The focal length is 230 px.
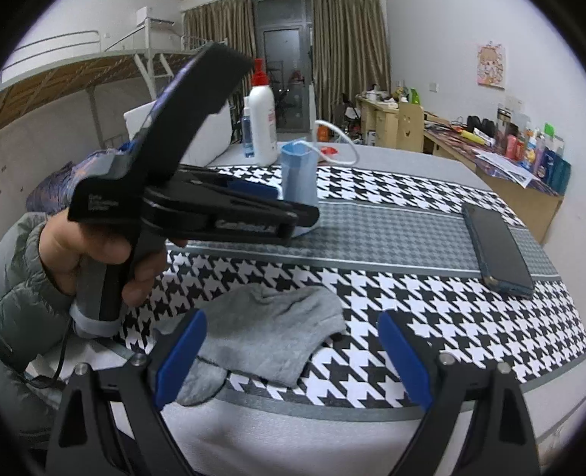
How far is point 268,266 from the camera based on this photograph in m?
0.204

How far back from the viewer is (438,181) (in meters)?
0.350

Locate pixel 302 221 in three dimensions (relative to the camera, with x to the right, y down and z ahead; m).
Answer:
(0.007, -0.012, 0.176)

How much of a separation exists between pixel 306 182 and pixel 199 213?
0.357 ft

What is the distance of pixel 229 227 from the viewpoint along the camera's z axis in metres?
0.112

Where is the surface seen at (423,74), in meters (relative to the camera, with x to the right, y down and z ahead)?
(1.332, -1.686, 1.646)

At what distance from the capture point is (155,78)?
1388mm

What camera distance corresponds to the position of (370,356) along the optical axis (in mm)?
132

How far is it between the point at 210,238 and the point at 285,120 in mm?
4092

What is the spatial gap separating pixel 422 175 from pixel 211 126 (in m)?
0.427

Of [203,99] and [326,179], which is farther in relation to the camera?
[326,179]

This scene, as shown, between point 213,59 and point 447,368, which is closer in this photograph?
point 447,368

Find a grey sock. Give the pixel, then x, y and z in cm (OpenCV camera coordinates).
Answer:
(268,329), at (-1.6, 5.9, 14.1)

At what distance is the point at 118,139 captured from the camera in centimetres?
188.7

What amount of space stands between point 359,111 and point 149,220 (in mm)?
3290

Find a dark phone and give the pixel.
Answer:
[498, 247]

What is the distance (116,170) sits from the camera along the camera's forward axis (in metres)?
0.078

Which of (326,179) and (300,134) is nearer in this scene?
(326,179)

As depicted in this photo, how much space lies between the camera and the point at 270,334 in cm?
13.8
